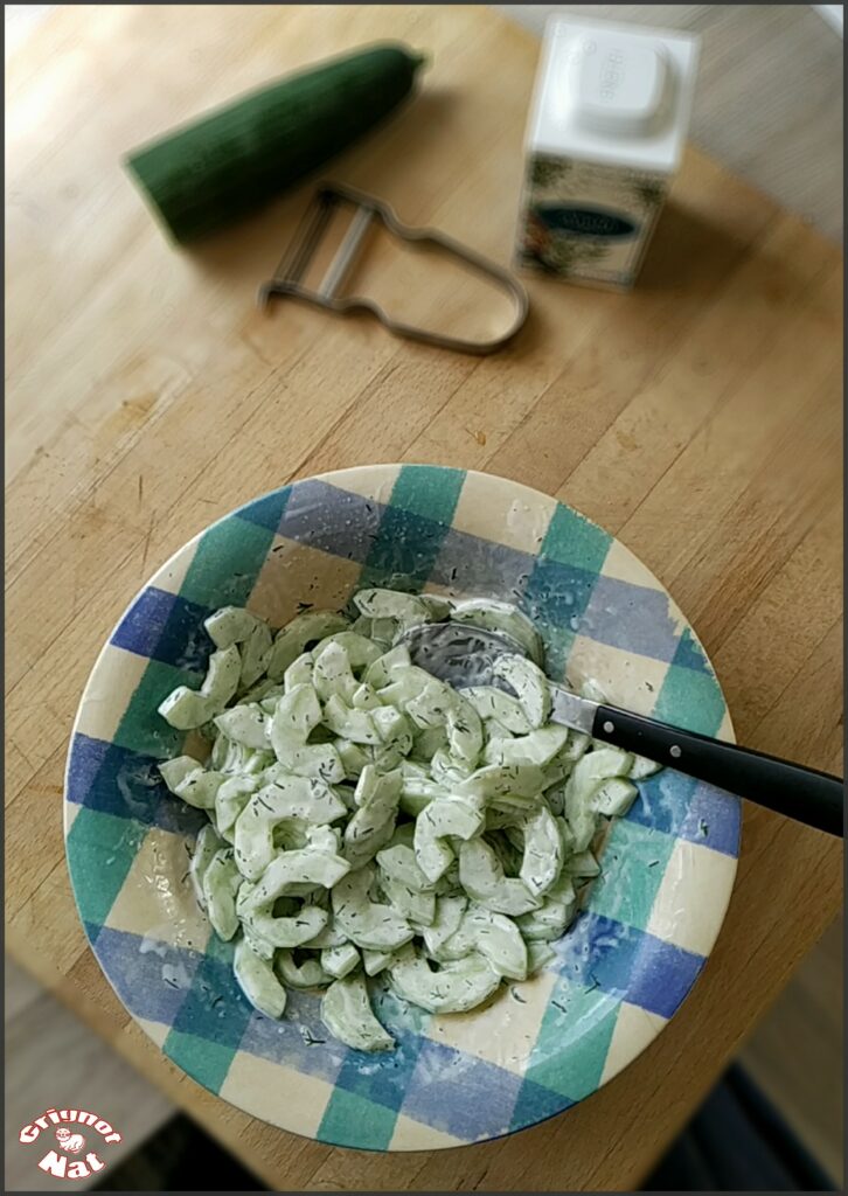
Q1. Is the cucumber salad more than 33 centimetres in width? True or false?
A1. False

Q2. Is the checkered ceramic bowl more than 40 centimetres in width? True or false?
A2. False

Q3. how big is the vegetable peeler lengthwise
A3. 10 centimetres

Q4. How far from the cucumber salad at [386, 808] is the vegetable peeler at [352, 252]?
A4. 23 centimetres

